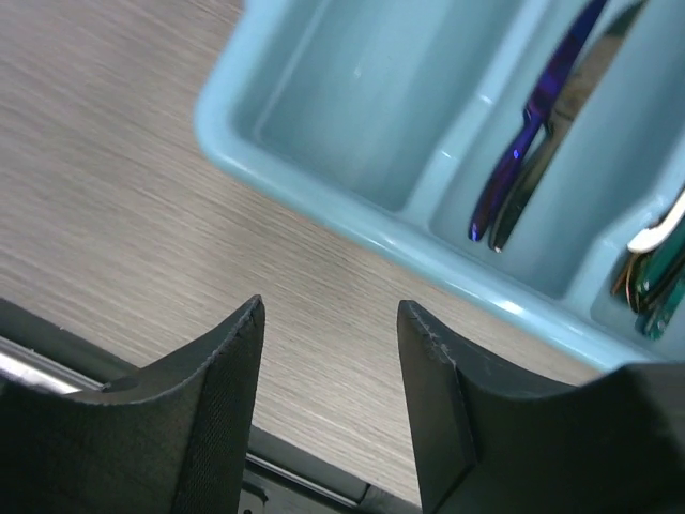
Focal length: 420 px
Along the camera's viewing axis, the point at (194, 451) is 0.074 m out.
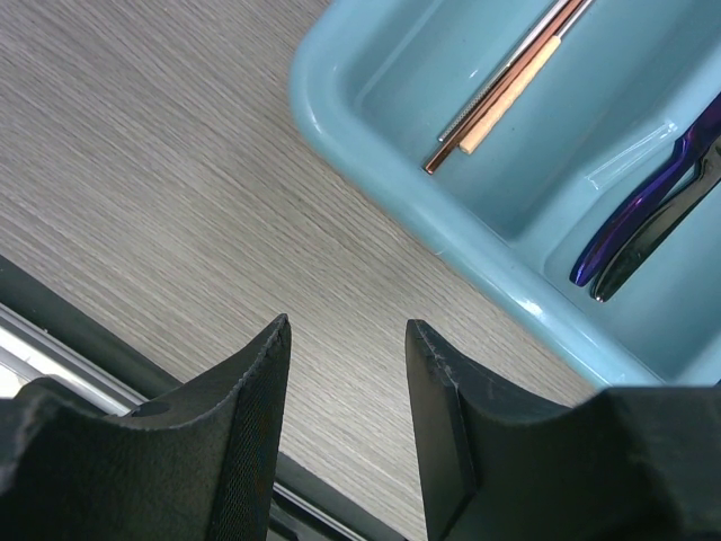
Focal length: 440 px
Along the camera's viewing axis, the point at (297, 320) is 0.270 m out.
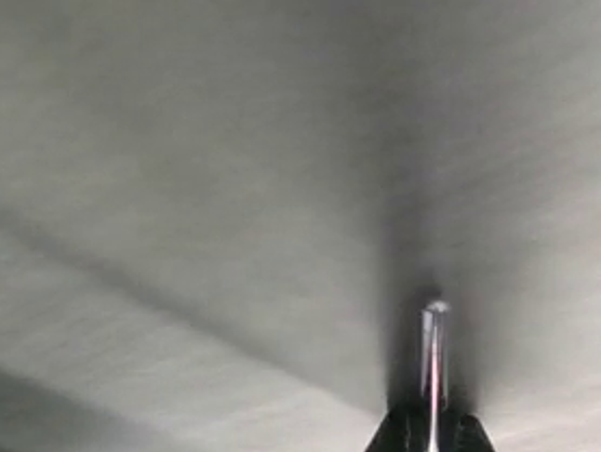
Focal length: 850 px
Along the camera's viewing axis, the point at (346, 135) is 0.088 m out.
